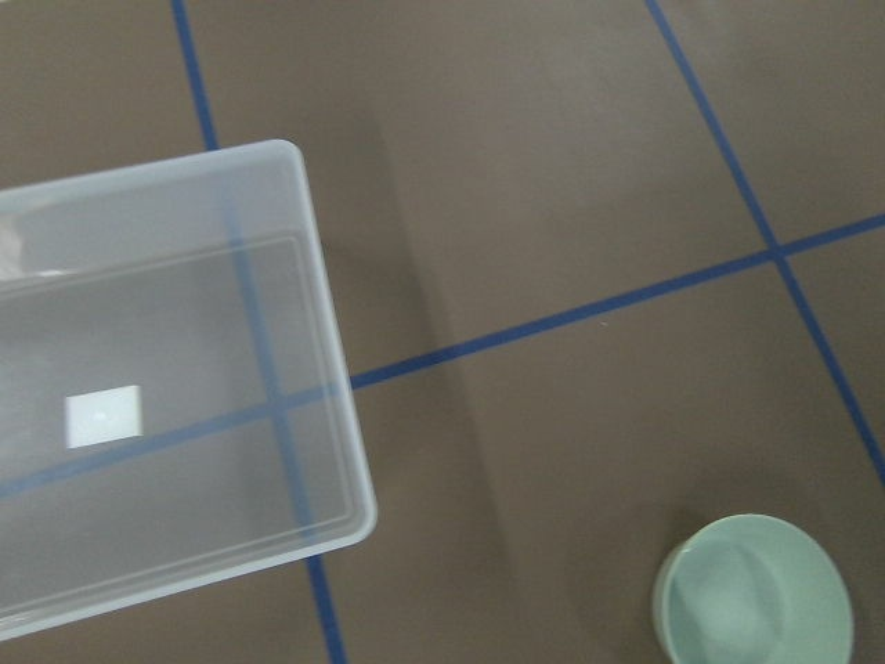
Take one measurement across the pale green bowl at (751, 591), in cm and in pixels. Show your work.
Actual size ≈ 12.4 cm
Edge pixels: (654, 589), (845, 589)
Size in the image = 845 - 654 = 191 px
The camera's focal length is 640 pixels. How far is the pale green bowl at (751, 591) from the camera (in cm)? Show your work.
Depth = focal length · actual size / size in the image = 640 · 12.4 / 191 = 41.5 cm
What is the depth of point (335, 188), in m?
0.490
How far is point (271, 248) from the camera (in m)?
0.473
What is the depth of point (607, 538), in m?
0.434
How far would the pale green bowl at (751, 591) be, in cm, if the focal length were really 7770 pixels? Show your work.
Depth = focal length · actual size / size in the image = 7770 · 12.4 / 191 = 504.4 cm
